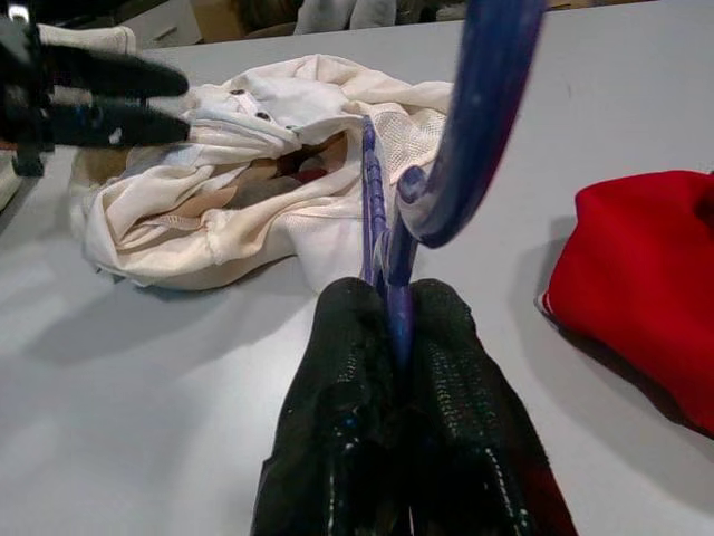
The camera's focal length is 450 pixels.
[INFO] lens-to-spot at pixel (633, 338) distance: 18.2 cm
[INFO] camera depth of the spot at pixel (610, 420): 17.1 cm
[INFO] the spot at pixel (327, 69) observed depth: 38.0 cm
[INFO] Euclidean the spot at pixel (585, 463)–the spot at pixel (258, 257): 19.3 cm
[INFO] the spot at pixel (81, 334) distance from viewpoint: 25.8 cm
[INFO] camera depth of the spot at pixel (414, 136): 32.0 cm
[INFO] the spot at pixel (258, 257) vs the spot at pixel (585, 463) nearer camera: the spot at pixel (585, 463)
